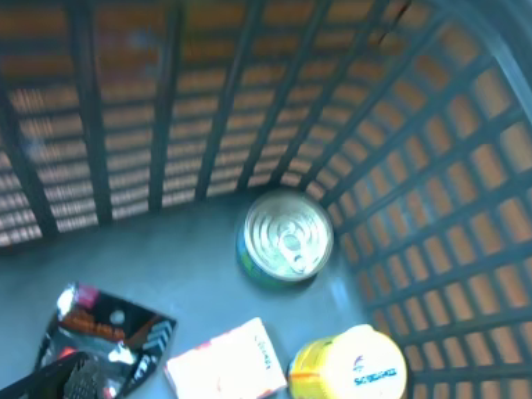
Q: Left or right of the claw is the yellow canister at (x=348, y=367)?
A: The yellow canister at (x=348, y=367)? right.
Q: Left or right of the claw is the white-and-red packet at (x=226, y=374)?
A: The white-and-red packet at (x=226, y=374)? left.
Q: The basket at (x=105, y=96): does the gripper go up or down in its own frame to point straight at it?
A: For pointing at the basket at (x=105, y=96), the required vertical shift in the gripper frame is up.
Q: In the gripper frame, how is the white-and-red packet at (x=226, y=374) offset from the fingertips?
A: Move 69 mm left, 171 mm down and 168 mm forward.
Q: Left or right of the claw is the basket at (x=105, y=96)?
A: The basket at (x=105, y=96)? left.
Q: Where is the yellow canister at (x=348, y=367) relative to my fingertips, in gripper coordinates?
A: The TCP reaches the yellow canister at (x=348, y=367) after a tool-frame translation of 17 mm right, 142 mm down and 147 mm forward.
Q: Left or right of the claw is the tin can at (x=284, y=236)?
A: The tin can at (x=284, y=236)? left.
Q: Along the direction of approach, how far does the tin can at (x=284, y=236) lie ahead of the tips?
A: Looks like 257 mm.
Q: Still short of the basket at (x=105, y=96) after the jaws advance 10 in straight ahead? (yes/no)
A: no
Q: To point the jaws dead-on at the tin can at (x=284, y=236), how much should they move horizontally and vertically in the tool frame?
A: In gripper coordinates, pointing the fingers straight at the tin can at (x=284, y=236) calls for a shift of 32 mm left and 106 mm down.
